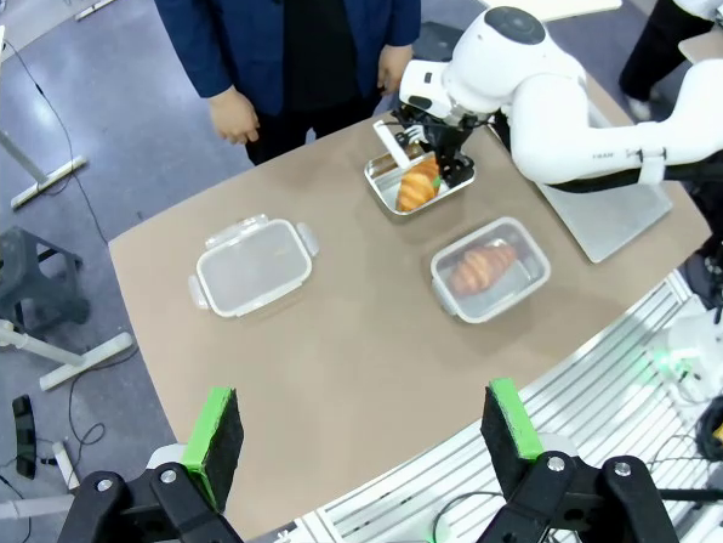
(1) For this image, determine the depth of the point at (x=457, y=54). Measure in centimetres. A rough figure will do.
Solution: Its depth is about 47cm.
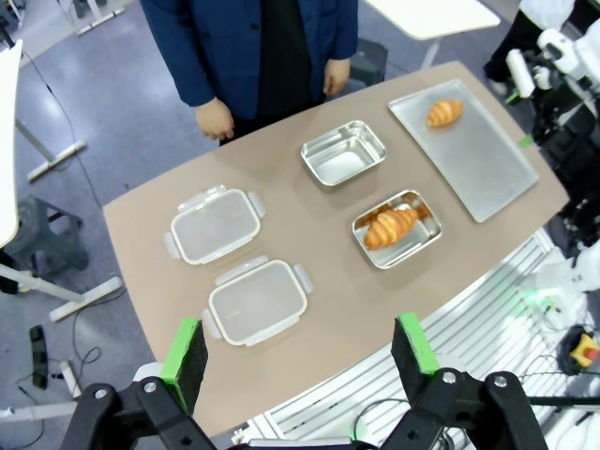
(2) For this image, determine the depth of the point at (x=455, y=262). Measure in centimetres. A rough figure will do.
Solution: Its depth is about 74cm.
